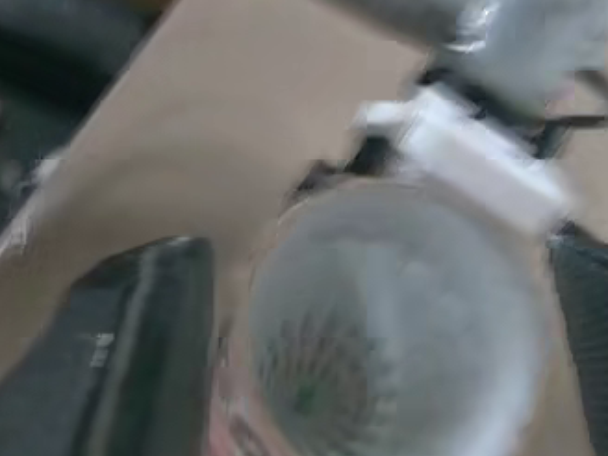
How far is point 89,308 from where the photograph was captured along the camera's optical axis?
0.07m

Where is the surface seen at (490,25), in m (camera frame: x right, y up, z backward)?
(0.062, 0.068, -0.240)

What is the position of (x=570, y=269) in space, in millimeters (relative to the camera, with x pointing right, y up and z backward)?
(36, -6, -99)

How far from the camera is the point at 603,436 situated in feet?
0.28

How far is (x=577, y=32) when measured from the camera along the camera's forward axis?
0.24 metres

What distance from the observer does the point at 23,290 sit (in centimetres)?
27.9

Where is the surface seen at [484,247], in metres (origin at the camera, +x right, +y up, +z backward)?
(0.045, -0.005, -0.182)

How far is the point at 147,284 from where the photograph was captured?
0.08 meters

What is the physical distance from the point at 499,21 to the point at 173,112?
0.19 metres

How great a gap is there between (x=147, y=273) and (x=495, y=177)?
0.15 m

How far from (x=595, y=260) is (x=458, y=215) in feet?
0.30

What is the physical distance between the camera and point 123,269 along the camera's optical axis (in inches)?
3.15

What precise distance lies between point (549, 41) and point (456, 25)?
1.25 inches

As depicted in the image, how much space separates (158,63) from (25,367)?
34.6 cm

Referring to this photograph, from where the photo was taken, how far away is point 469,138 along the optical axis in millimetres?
205

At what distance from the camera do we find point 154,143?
0.35m

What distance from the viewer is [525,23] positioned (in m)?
0.24
